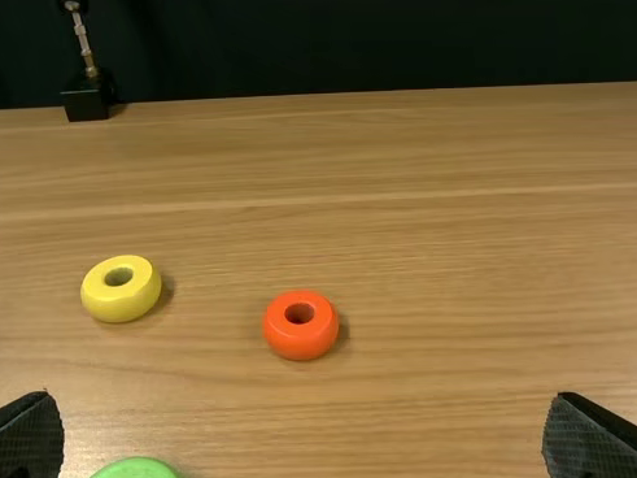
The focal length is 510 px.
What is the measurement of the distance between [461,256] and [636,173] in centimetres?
20.8

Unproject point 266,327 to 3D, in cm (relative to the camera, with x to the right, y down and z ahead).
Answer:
(-2.9, 5.0, 28.4)

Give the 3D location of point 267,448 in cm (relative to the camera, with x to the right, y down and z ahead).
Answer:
(-2.5, 10.1, 24.3)

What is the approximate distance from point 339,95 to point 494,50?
0.22m

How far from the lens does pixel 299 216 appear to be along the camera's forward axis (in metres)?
0.40

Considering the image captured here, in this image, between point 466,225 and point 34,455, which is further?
point 466,225

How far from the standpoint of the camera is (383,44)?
2.105ft

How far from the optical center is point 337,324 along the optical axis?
28.9 centimetres

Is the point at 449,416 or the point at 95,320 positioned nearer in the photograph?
the point at 449,416

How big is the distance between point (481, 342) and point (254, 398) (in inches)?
5.26

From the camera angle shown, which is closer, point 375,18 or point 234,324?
point 234,324

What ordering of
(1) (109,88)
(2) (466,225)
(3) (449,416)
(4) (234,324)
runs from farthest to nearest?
(1) (109,88)
(2) (466,225)
(4) (234,324)
(3) (449,416)

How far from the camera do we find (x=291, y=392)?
0.881ft

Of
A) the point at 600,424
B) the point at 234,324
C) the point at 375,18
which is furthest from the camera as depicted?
the point at 375,18

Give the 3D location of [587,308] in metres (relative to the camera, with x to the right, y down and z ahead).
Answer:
(0.166, 0.043, 0.315)

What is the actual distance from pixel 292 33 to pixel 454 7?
0.661 feet

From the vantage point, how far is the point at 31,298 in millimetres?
329

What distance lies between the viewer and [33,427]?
0.280 ft

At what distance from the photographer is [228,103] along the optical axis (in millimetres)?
587

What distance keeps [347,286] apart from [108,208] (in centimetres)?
21.8

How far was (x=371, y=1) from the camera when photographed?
61.3cm

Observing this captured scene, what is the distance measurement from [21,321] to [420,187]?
0.31m

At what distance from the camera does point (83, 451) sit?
24.1 centimetres
